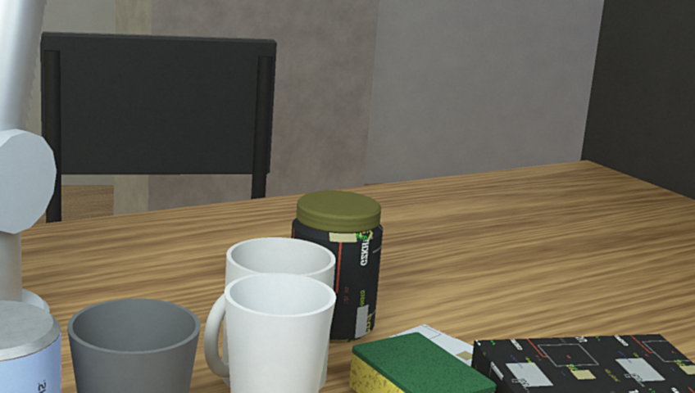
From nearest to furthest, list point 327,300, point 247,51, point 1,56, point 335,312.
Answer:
1. point 327,300
2. point 1,56
3. point 335,312
4. point 247,51

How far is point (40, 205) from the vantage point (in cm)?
75.4

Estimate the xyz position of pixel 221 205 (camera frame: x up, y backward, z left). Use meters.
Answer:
(-0.010, -1.155, 0.139)

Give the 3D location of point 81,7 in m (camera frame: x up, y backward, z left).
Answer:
(0.645, -3.578, 0.907)

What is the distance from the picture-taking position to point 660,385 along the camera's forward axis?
0.74 m

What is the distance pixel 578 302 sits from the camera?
0.97 m

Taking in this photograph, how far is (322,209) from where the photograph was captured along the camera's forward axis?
822 millimetres

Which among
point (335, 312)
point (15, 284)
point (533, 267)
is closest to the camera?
point (15, 284)

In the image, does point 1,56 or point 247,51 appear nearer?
point 1,56

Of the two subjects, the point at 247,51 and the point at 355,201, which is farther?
the point at 247,51

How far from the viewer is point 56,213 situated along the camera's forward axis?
75.54 inches

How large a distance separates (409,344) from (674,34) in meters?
0.72

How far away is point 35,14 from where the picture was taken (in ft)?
2.39

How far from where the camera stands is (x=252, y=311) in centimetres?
63.2

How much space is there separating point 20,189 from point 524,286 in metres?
0.48

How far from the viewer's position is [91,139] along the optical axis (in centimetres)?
190.4

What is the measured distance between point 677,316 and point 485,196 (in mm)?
357

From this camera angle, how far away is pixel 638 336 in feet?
2.69

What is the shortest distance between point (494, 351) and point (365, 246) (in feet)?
0.42

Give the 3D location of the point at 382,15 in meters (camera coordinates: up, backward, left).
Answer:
(0.668, -3.857, -0.128)

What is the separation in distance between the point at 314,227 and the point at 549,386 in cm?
21.8

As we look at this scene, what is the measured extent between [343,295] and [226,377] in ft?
0.44

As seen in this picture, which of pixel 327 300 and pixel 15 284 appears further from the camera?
pixel 15 284
